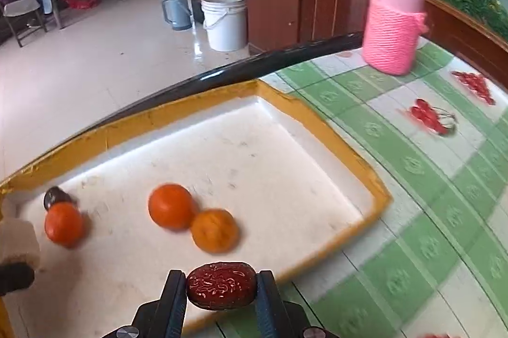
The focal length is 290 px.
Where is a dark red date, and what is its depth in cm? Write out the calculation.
Location: (220, 286)
Edge pixels: (221, 262), (221, 310)
Size in pixels = 310 − 262 = 48 px
Physical size ≈ 2.0 cm
Distance = focal length × physical size ÷ size in pixels = 290 × 2.0 ÷ 48 = 12.1 cm
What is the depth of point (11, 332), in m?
0.161
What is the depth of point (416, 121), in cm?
27.7
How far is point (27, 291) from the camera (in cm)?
20.2
